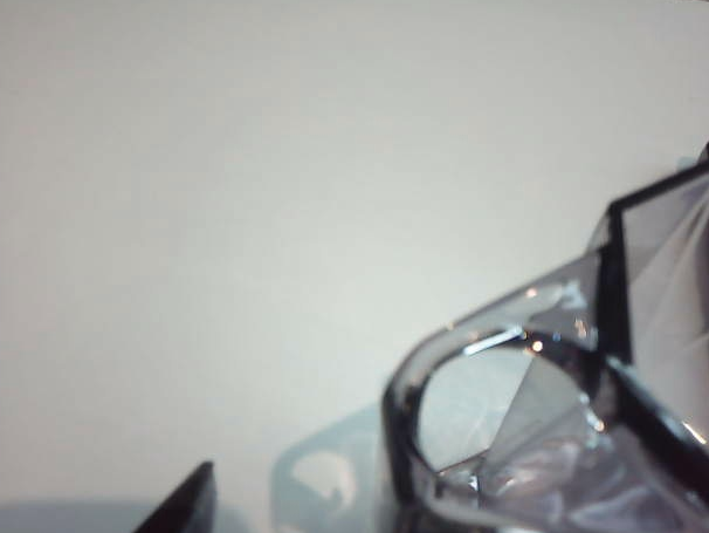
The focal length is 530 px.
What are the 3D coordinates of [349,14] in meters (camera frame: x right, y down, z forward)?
(-0.003, -0.161, 0.342)

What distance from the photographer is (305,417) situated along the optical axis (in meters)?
0.17

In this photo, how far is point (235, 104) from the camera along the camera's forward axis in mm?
271

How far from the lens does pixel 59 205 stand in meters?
0.22

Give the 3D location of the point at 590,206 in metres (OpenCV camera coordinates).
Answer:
(0.107, -0.027, 0.239)

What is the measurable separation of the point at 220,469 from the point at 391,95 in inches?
8.17

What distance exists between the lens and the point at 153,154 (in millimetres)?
243

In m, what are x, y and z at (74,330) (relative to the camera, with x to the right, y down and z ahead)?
(-0.094, 0.022, 0.182)

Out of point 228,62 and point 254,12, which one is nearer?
point 228,62

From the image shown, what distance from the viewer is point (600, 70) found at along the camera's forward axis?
317 mm

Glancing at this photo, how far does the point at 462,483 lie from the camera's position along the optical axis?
158 mm

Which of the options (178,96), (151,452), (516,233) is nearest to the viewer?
(151,452)

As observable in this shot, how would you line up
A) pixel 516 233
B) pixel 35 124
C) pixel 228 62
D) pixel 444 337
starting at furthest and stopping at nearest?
1. pixel 228 62
2. pixel 35 124
3. pixel 516 233
4. pixel 444 337

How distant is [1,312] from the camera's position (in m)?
0.18

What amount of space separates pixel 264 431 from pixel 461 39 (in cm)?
27.1

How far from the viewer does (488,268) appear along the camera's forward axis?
0.21 meters

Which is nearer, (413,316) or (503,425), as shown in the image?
(503,425)

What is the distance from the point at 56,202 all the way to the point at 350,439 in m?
0.15

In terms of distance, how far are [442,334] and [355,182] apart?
0.09 metres

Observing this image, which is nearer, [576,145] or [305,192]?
[305,192]

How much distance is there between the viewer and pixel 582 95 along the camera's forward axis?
299mm

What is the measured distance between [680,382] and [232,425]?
0.493 ft

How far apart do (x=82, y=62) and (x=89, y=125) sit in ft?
0.19
